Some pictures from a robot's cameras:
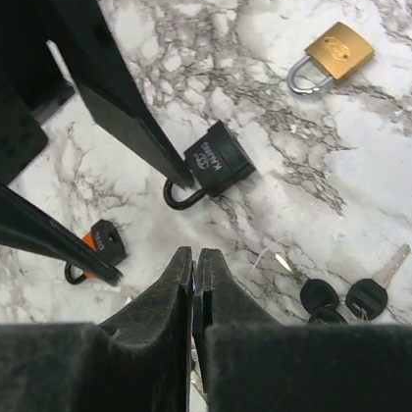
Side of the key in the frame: right.
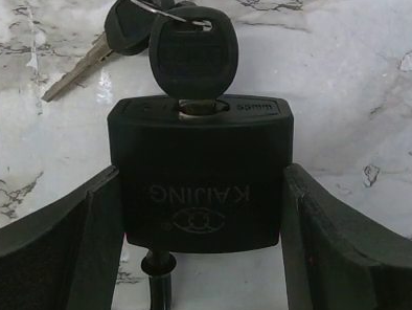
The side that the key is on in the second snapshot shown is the left.
